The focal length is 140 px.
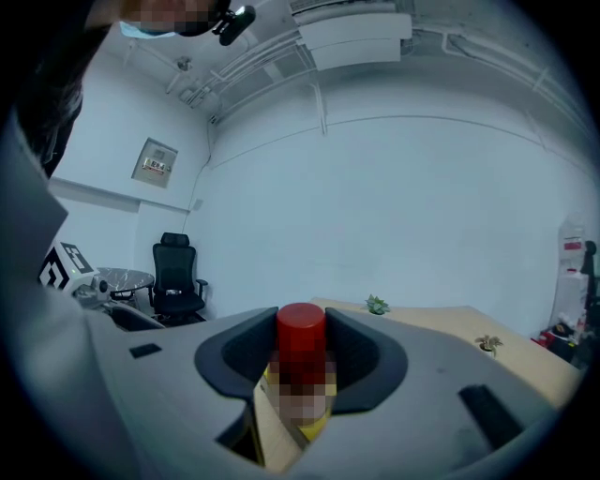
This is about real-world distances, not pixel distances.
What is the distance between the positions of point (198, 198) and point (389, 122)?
2.34 metres

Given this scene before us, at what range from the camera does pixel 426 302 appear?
64.8cm

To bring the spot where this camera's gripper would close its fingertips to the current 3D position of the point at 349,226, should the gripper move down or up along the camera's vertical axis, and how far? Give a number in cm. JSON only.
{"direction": "up", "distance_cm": 12.8}

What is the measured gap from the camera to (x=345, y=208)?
0.93m

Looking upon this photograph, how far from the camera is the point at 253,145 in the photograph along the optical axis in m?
1.41

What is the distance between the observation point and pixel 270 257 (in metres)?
1.13

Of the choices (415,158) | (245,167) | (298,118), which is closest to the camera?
(415,158)

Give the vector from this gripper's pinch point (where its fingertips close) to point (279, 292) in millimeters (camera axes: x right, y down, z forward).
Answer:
(-156, 379, 951)

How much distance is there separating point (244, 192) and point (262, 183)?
0.813 feet

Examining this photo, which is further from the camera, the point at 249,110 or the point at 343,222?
the point at 249,110

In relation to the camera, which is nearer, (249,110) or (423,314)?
(423,314)

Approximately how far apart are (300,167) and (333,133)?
41.3 cm

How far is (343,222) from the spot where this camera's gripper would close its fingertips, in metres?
0.88

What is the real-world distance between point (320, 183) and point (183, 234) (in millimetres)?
1778

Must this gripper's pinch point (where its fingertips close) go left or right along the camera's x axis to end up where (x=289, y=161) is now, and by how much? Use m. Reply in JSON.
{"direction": "left", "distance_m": 0.095}

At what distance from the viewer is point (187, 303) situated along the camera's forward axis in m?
1.17

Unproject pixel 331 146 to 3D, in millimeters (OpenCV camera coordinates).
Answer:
(248, -738, 1018)

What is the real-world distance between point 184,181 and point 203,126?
1.01 m

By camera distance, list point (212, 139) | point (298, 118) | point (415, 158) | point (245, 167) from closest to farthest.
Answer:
point (415, 158), point (298, 118), point (245, 167), point (212, 139)

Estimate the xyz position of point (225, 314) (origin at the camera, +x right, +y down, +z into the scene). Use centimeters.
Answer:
(-80.7, 82.5, 130.6)

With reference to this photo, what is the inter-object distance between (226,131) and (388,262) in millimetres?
2665

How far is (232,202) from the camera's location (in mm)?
1415

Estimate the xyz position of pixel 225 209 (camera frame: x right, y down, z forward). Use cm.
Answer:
(-83.9, -31.5, 145.5)

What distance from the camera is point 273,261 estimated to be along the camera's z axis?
1.11 meters

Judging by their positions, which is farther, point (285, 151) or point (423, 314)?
point (285, 151)

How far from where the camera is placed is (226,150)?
64.84 inches

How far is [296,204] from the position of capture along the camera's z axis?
1081mm
